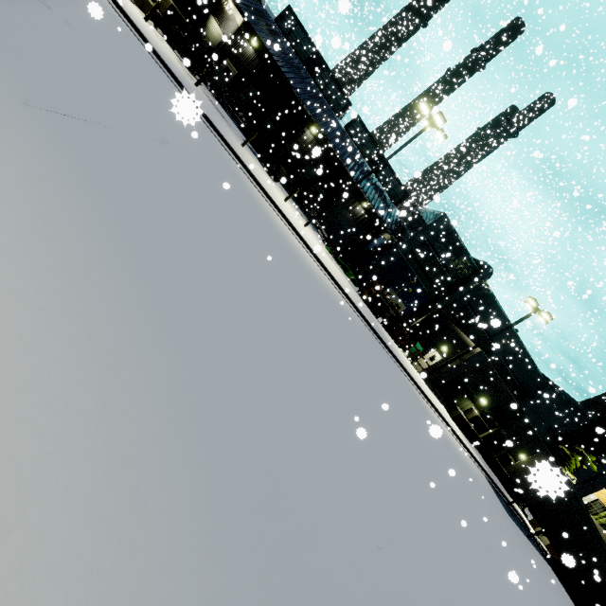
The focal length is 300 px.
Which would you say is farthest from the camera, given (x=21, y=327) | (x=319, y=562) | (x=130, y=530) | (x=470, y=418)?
(x=470, y=418)

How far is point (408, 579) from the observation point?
4.23 m

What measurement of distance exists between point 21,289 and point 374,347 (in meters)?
14.4

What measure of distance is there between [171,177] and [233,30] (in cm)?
3198

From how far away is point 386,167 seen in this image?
117ft

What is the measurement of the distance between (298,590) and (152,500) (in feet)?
5.22

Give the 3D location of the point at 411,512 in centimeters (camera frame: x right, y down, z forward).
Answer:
(209, 403, 583)

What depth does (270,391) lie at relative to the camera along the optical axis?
4.21m

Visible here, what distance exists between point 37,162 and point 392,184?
1496 inches

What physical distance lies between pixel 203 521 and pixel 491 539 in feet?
42.3

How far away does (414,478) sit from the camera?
7.34m

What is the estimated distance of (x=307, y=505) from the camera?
3.38 m

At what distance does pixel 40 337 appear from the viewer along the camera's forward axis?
6.89 ft

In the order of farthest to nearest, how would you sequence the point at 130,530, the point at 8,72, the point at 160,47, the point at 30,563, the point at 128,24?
the point at 160,47
the point at 128,24
the point at 8,72
the point at 130,530
the point at 30,563

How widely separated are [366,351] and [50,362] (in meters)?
11.5

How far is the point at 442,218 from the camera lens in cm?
2742

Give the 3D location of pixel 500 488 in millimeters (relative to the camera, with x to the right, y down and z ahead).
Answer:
(14976, 14042, 22984)

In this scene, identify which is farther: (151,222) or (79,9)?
(79,9)

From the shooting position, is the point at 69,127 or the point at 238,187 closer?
the point at 69,127

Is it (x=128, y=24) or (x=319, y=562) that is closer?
(x=319, y=562)

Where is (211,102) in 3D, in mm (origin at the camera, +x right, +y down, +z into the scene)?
(-6257, -13714, 20750)

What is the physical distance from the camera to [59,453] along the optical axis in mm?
1800

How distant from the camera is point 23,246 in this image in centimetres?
242
